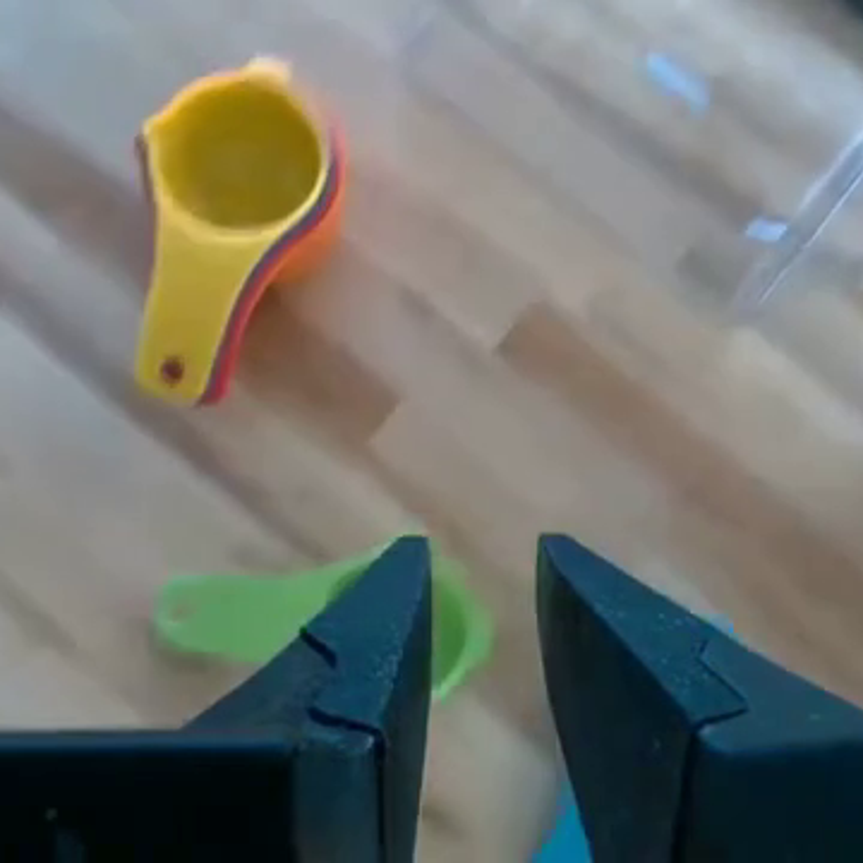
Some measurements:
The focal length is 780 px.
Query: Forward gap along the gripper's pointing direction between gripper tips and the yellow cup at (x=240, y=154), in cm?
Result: 27
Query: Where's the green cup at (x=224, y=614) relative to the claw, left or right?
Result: left
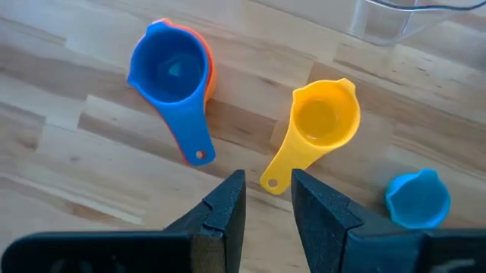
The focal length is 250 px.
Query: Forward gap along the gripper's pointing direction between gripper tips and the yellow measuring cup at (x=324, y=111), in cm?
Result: 19
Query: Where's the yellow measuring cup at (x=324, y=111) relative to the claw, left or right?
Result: right
